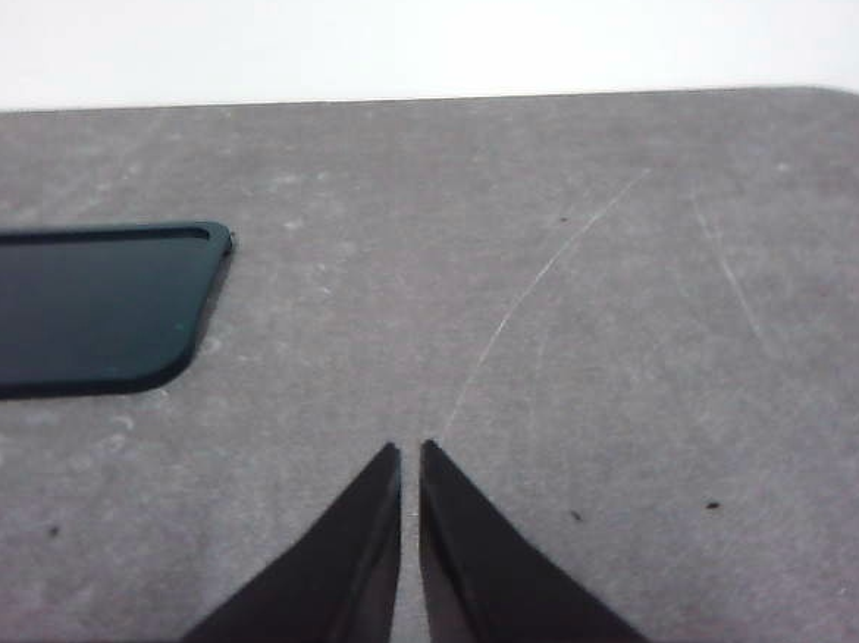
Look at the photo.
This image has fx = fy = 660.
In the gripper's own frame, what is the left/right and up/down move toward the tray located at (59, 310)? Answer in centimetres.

left 19.1 cm, down 6.2 cm

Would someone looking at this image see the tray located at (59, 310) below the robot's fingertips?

no

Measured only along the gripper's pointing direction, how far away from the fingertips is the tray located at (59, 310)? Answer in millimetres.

approx. 236 mm

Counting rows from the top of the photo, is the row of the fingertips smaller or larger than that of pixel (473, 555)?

smaller

